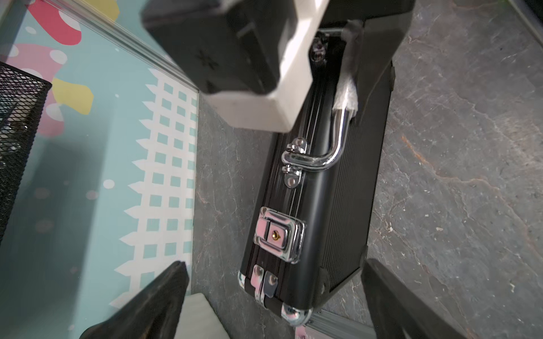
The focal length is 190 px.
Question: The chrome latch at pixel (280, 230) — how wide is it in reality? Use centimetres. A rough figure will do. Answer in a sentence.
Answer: The estimated width of the chrome latch at pixel (280, 230) is 4 cm.

